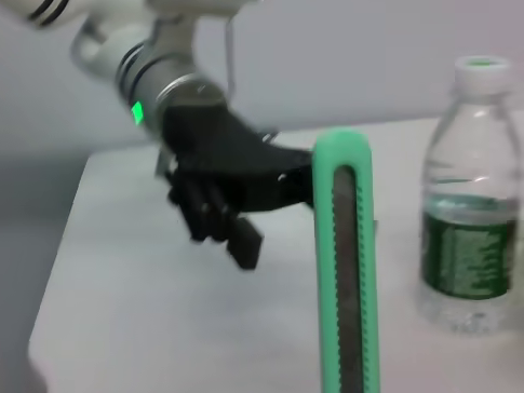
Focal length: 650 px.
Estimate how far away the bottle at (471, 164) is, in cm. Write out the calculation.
True span ≈ 18.2 cm
Opposite edges: (468, 333), (474, 56)
Span in pixels = √((474 - 468)² + (333 - 56)²) = 277 px
Depth = focal length × true span / span in pixels = 650 × 18.2 / 277 = 42.7 cm
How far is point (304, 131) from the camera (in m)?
0.843
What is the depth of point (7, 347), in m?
0.962
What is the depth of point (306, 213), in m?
0.626
